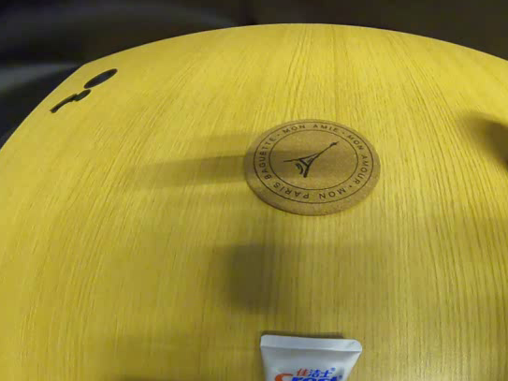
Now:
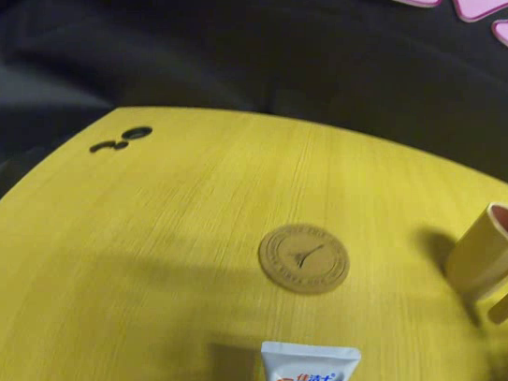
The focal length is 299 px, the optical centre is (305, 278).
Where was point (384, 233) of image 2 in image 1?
[421, 123]
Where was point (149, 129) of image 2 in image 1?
[113, 71]
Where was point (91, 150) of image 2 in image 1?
[52, 110]
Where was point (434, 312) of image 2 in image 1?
[506, 226]
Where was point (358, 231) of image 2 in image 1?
[385, 122]
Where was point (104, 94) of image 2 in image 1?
[63, 58]
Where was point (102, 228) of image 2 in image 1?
[61, 186]
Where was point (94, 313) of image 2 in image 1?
[56, 290]
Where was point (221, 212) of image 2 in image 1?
[193, 127]
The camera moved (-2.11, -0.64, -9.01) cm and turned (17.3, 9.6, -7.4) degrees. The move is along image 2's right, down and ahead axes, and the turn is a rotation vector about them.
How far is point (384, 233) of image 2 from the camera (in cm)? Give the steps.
Same point in image 1: (421, 123)
Lens distortion: too large to triangulate
Depth by eye: about 35.1 cm
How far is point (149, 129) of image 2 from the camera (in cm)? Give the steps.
Same point in image 1: (113, 71)
Lens distortion: too large to triangulate
Depth by eye: about 40.8 cm
